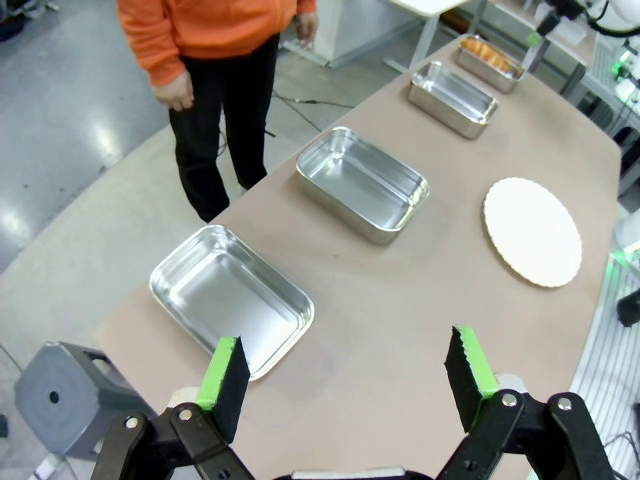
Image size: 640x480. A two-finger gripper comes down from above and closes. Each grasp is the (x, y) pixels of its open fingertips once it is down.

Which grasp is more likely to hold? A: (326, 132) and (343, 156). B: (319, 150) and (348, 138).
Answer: A

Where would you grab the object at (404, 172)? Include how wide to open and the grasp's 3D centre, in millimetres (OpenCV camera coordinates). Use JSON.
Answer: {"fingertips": [[321, 220], [340, 196]], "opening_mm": 53, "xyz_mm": [16, -55, 527]}

